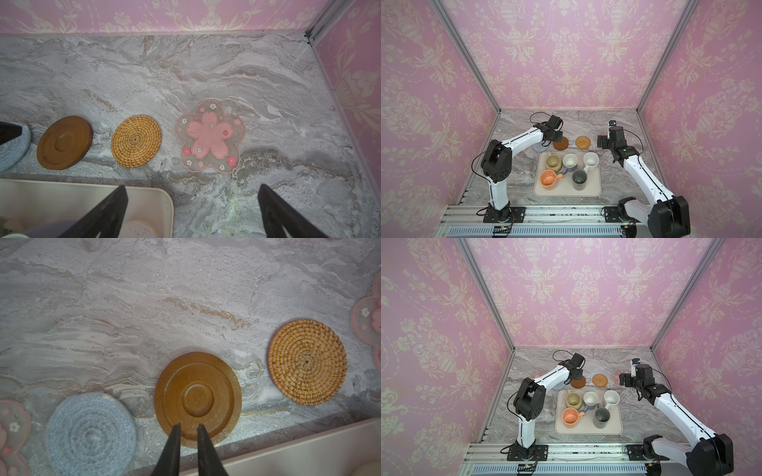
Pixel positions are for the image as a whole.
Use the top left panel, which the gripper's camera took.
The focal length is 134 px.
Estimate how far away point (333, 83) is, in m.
0.375
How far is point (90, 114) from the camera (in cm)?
32.2
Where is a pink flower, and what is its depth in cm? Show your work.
Position in the image: (210, 136)
Endpoints: (187, 134), (231, 136)
Apparent size = √((231 − 187)² + (136 − 134)²) = 44 px
True size ≈ 9.4 cm
Distance = focal length × true size ÷ apparent size = 134 × 9.4 ÷ 44 = 28.6 cm
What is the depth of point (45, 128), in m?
0.314
